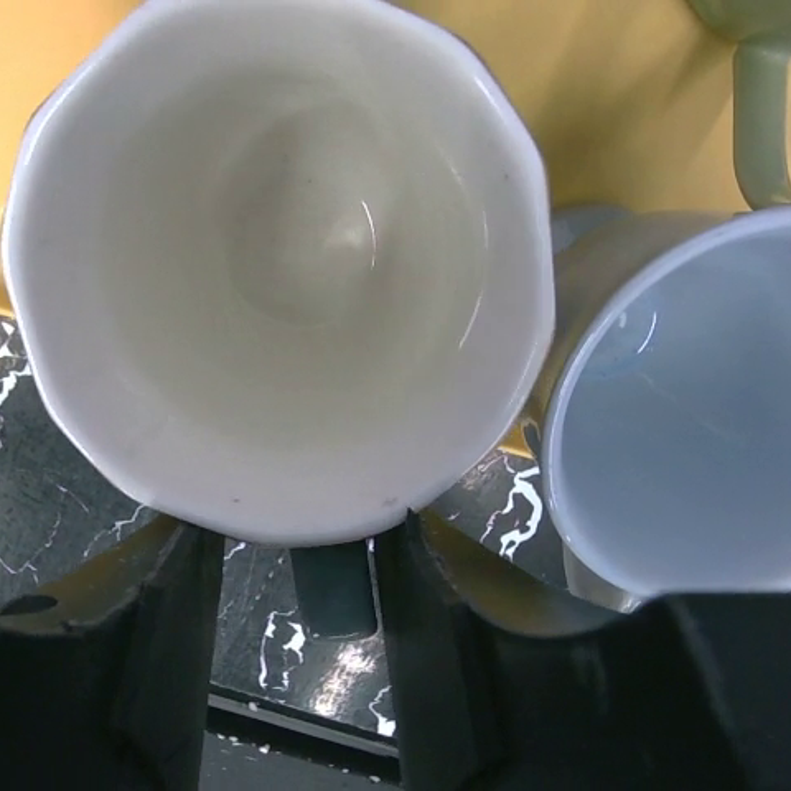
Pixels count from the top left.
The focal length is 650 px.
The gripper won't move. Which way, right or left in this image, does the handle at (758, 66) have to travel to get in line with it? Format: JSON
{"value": "left"}

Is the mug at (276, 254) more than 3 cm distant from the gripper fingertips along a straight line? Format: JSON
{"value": true}

